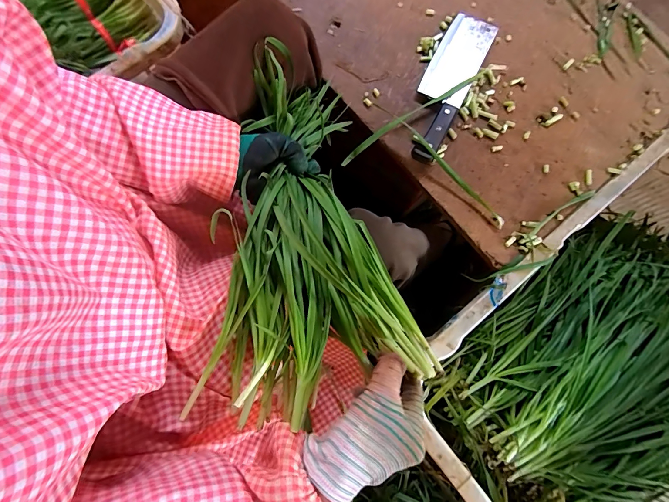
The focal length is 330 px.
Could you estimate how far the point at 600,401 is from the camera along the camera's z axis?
489 millimetres

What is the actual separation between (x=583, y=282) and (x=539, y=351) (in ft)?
0.461

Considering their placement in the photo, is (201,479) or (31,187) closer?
(31,187)

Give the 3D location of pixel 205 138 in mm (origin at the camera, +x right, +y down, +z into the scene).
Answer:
(-141, -124, 359)

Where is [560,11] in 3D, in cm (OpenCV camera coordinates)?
(37.9, -40.2, 54.8)

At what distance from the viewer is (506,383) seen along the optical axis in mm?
478

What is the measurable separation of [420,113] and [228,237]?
330 mm

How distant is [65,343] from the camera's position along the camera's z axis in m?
0.234

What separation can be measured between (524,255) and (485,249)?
0.169 feet

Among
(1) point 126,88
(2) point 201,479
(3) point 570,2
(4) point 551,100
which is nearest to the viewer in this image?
(2) point 201,479

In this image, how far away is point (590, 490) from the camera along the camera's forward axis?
19.77 inches

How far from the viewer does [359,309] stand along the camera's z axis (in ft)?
1.076

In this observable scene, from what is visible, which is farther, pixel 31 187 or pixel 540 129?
pixel 540 129

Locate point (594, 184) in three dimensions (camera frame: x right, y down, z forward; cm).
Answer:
(37.8, -9.6, 47.4)

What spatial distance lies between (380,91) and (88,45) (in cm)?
51.2

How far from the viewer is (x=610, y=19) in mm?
554

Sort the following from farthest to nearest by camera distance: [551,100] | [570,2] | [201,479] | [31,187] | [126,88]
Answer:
[570,2] → [551,100] → [126,88] → [201,479] → [31,187]

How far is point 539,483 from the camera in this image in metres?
0.509

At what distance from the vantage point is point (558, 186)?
0.472 metres

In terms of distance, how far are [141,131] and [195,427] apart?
0.321 m

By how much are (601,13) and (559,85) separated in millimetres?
183

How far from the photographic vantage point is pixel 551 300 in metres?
0.521

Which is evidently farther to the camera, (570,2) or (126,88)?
(570,2)
